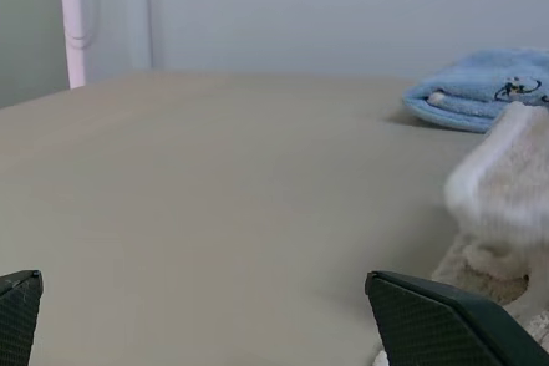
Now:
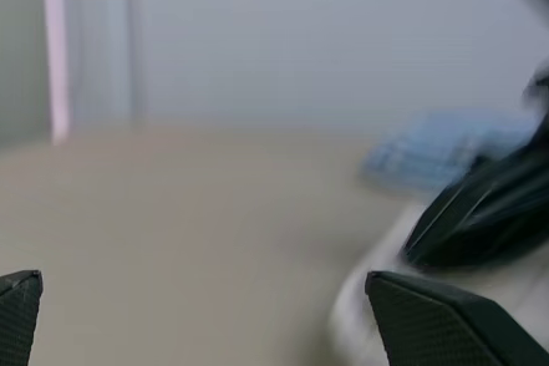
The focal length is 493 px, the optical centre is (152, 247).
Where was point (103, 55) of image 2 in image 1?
[119, 1]
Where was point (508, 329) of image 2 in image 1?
on the gripper
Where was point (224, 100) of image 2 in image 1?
[247, 45]
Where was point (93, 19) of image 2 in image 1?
out of view
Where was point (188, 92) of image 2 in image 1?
[208, 38]
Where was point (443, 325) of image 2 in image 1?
on the gripper
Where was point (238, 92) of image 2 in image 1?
[261, 37]
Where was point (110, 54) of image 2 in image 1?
[126, 0]
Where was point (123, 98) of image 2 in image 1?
[141, 47]
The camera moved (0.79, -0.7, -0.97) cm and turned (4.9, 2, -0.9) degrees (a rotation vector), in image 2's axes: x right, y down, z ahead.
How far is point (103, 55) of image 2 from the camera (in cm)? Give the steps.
Match in image 1: (119, 1)
Lens distortion: small
With the camera's turn undone = (119, 1) rotated by (-4.9, -2, 0.9) degrees = (107, 50)
Disparity in y = 50 − 55 = -5 px, too small to triangulate
Depth by eye ≈ 88.7 cm
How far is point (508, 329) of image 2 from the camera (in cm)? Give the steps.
Match in image 1: it moves with the camera, so can't triangulate
Depth by eye ≈ 7.0 cm
